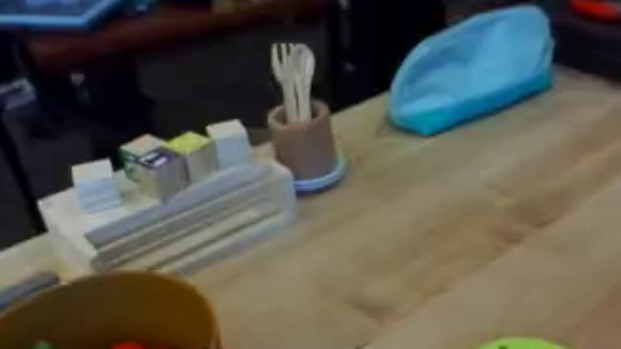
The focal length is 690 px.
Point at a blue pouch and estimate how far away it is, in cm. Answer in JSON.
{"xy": [476, 66], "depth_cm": 75.2}
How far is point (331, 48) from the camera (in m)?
2.619
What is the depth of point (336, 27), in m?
2.606
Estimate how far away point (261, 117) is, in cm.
270.0
